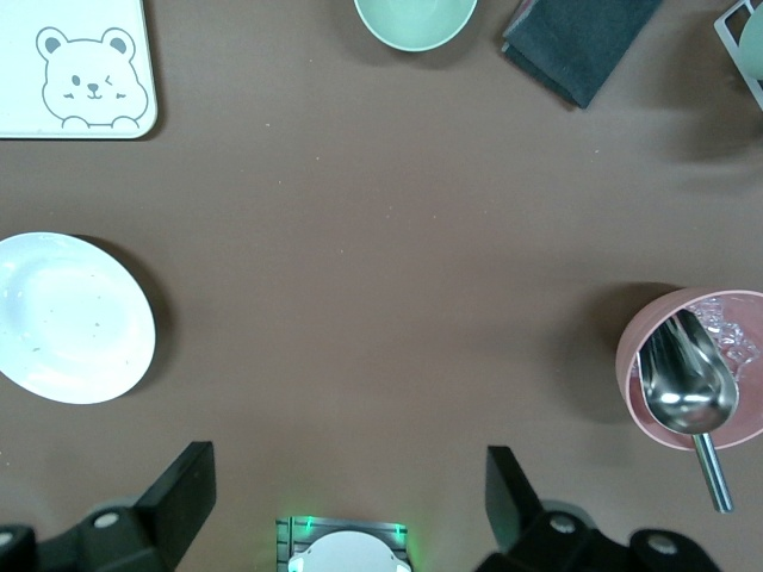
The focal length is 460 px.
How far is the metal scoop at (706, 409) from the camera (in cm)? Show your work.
True size ~ 8.1 cm
Edge pixels: (675, 431), (737, 389)
Size in the image = sqrt((737 - 675)**2 + (431 - 389)**2) = 75 px
Distance from the camera = focal length * true size / size in the image = 460 * 8.1 / 75 = 49.7 cm
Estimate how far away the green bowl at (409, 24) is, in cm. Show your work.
True size ~ 9.6 cm
Edge pixels: (366, 25), (464, 25)
Size in the image = 464 - 366 = 98 px
Distance from the camera = focal length * true size / size in the image = 460 * 9.6 / 98 = 45.1 cm
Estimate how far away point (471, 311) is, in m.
0.579
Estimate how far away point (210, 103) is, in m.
0.506
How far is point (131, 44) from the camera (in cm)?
48.6
